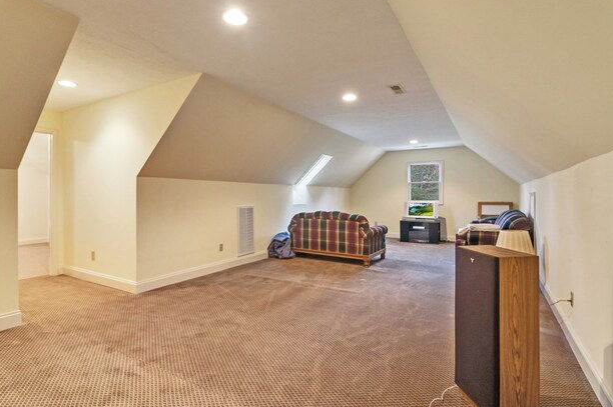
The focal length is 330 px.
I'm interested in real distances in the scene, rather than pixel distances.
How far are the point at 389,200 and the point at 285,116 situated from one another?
16.3ft

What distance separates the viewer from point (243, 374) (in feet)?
6.54

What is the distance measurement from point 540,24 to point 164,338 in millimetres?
2854

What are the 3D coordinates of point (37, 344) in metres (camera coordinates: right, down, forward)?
(-2.00, 1.05, 2.38)

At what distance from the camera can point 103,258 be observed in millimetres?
4007

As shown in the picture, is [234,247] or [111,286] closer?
[111,286]

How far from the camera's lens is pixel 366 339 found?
252 cm

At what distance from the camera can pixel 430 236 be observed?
7608 mm

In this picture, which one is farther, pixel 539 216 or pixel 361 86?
pixel 539 216

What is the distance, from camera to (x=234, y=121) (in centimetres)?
409

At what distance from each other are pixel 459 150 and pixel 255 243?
18.2ft

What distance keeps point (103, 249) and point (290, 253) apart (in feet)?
9.40

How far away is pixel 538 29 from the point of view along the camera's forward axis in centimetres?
108

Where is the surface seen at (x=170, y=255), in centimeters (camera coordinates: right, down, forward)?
(-171, 66, 408)

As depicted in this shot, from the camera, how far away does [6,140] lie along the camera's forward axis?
100 inches

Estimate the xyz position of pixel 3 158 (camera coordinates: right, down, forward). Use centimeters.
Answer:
(-247, -37, 262)

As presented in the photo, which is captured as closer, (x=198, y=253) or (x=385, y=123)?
(x=198, y=253)

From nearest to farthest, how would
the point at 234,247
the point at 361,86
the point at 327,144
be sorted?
the point at 361,86 → the point at 234,247 → the point at 327,144

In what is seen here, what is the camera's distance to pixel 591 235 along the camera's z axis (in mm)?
1974

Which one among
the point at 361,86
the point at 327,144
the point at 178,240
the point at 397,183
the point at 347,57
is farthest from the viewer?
the point at 397,183

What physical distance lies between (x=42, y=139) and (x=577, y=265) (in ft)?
29.8

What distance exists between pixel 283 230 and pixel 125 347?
4.08 m

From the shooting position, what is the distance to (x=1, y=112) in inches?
94.3
